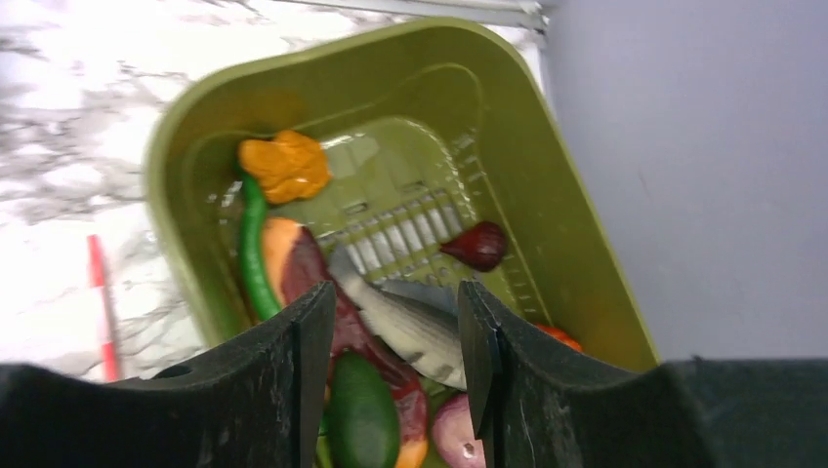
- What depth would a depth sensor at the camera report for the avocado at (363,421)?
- around 31.4 cm
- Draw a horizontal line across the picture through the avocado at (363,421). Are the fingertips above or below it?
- above
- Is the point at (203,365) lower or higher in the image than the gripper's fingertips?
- lower
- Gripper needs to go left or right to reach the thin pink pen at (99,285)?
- left
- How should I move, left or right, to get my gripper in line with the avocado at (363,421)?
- left
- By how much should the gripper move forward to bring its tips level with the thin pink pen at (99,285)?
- around 11.8 cm
